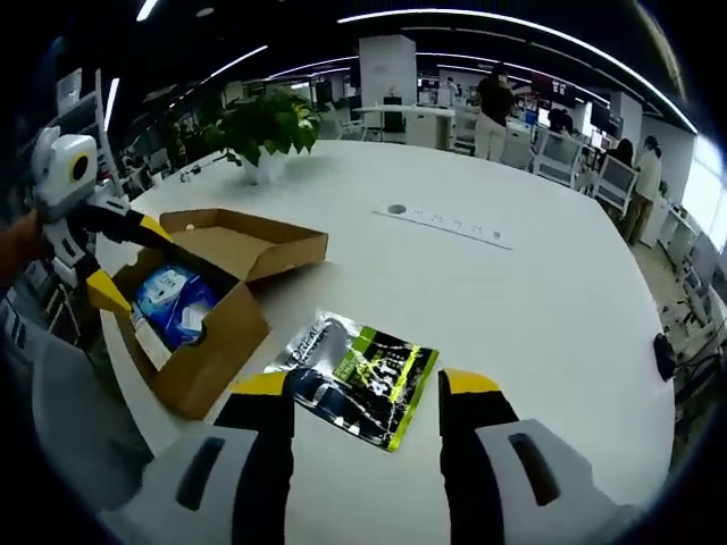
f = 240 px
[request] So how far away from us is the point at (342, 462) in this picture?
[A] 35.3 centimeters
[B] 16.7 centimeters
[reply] B
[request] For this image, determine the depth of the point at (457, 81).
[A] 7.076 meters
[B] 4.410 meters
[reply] B
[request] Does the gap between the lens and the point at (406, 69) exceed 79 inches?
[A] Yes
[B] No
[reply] A
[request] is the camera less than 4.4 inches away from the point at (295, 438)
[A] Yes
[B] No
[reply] B
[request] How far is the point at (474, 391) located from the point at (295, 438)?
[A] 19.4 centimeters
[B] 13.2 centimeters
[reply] A
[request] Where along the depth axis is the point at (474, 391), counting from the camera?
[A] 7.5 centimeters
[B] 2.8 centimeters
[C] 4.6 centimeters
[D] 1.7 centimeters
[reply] A
